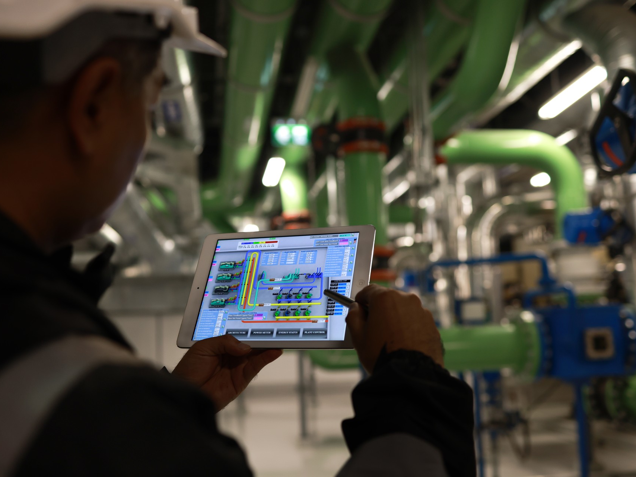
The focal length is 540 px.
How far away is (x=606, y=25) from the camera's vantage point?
2567mm

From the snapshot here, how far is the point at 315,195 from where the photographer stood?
20.7 feet

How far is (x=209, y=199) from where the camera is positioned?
6.82 meters

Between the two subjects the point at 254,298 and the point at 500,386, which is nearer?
the point at 254,298

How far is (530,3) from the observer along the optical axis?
3099mm

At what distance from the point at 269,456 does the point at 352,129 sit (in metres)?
2.94

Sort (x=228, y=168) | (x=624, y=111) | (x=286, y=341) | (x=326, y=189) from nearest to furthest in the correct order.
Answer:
(x=286, y=341), (x=624, y=111), (x=228, y=168), (x=326, y=189)

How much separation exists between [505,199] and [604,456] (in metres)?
2.83

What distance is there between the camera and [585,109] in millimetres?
5627

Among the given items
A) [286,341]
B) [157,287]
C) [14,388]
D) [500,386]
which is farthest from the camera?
[157,287]

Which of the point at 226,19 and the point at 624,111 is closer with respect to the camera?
the point at 624,111

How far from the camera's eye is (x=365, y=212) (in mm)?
3123

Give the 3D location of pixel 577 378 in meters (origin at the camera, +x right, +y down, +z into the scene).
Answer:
(1.45, 0.78, 3.02)

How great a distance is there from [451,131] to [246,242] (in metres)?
3.35

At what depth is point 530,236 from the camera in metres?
9.02

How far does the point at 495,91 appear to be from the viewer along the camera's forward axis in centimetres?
333

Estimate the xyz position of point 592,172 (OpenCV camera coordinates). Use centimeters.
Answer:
(319, -76, 629)

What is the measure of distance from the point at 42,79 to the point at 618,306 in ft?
10.7

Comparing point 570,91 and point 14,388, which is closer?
point 14,388

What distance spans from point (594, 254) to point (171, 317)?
20.8 ft

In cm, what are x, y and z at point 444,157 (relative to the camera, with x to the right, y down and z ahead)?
(101, -65, 432)

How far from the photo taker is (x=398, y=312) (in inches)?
27.7

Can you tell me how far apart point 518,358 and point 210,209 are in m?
4.82
